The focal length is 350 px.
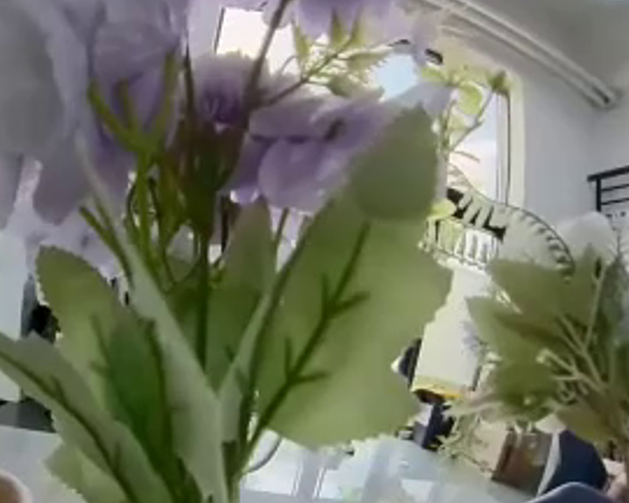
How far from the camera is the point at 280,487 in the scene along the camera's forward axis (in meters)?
0.449

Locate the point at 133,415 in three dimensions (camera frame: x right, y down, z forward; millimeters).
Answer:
(-48, 43, 80)

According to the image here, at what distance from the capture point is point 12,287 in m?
2.094

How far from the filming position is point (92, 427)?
75mm

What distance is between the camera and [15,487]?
0.509 feet

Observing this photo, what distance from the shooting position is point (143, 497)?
0.242ft

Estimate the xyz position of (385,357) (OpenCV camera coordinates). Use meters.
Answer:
(0.021, 0.028, 0.099)

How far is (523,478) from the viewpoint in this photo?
2.786 metres

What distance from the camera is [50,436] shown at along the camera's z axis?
0.393 m

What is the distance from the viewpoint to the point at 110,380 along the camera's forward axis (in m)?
0.081

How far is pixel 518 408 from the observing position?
0.168 m
